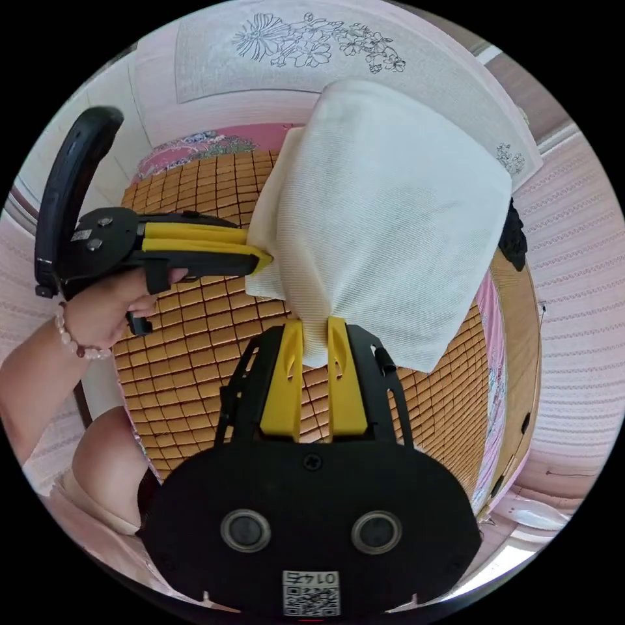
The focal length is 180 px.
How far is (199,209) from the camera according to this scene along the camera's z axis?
0.725 feet
